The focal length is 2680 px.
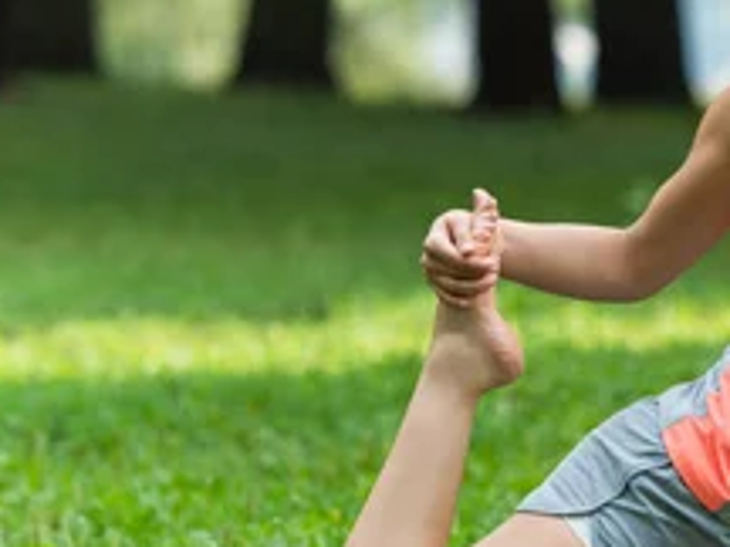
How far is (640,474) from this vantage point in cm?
483

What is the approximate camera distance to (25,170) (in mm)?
19089

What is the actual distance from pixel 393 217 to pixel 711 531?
11325mm

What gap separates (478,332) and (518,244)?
0.81 feet

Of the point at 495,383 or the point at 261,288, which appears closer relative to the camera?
the point at 495,383

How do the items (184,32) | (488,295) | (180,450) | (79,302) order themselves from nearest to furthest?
(488,295) < (180,450) < (79,302) < (184,32)

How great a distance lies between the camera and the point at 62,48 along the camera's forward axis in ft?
86.9

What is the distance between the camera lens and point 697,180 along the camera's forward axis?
4960mm

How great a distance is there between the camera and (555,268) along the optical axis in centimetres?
500

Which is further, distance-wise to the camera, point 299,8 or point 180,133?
point 299,8

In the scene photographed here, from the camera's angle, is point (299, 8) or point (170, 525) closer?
point (170, 525)

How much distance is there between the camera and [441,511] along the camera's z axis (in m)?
4.81

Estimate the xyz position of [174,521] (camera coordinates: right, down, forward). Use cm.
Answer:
(-50, 66, 718)

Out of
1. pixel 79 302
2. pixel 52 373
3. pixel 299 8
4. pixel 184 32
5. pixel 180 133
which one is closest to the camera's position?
pixel 52 373

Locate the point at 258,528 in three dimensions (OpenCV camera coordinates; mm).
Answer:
(-275, 660, 7007)

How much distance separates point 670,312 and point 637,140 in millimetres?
8566

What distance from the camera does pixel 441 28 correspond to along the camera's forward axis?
76.9 m

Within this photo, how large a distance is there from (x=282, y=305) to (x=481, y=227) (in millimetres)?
7507

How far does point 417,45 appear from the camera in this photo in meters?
75.0

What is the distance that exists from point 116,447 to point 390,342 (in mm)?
2463

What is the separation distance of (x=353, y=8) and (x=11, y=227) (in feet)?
174

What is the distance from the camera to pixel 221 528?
23.0 feet

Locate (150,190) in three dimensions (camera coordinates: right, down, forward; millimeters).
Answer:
(-1431, -555, 17997)
